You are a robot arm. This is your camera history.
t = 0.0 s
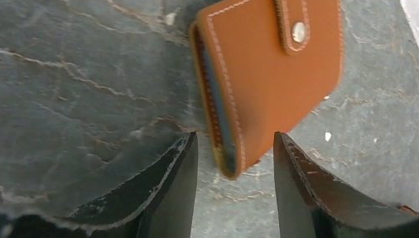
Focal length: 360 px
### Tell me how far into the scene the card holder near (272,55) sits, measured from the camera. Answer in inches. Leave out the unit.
6.3

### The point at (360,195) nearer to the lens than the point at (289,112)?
yes

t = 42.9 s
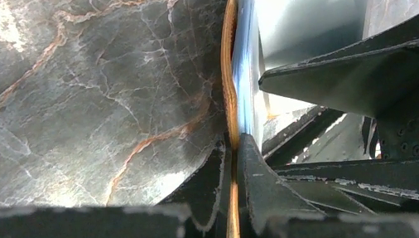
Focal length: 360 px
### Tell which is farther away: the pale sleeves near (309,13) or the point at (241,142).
pale sleeves near (309,13)

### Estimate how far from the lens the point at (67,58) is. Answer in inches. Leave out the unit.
5.1

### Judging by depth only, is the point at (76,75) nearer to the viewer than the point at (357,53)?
yes

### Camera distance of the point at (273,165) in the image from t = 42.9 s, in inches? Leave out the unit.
10.8

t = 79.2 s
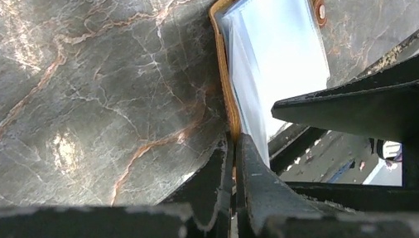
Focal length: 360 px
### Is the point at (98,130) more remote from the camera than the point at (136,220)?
yes

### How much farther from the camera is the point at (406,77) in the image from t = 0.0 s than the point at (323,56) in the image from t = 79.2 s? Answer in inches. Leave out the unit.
4.1

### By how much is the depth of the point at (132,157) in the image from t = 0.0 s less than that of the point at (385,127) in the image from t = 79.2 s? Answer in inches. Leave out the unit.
1.8

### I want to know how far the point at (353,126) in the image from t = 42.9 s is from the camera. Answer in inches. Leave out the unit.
14.6

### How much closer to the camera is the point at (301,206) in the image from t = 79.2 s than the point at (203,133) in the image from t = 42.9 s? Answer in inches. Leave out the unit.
4.7

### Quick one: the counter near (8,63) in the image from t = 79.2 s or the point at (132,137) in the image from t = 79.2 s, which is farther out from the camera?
point at (132,137) in the image from t = 79.2 s

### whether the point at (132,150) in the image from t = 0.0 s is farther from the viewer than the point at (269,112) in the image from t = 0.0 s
no

